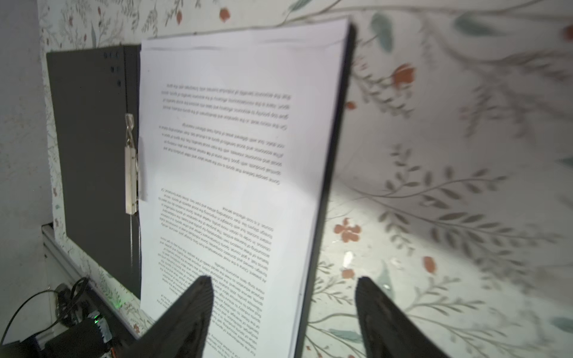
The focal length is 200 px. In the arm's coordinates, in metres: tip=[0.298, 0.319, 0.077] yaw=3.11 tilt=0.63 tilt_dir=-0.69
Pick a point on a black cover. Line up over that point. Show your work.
Black cover: at (94, 77)
Where the gripper would land: (322, 241)
Gap right in the image ≈ -0.311 m
Gap up in the image ≈ 0.152 m
Image right, in the arm's axes = (cos(yaw), sin(yaw)) = (cos(3.11), sin(3.11)) = (-1.000, 0.032)
Image up, in the arm's axes = (-sin(yaw), cos(yaw)) = (-0.032, -1.000)
Move = gap right × image right + gap up × image up = -0.311 × (-1.000, 0.032) + 0.152 × (-0.032, -1.000) = (0.306, -0.162) m
Goal = tip + move = (0.298, 0.319) + (0.306, -0.162) = (0.604, 0.157) m
Length of the move = √(0.306² + (-0.162)²) = 0.346 m
Lined up already (within 0.02 m)? 0.346 ≥ 0.02, so no
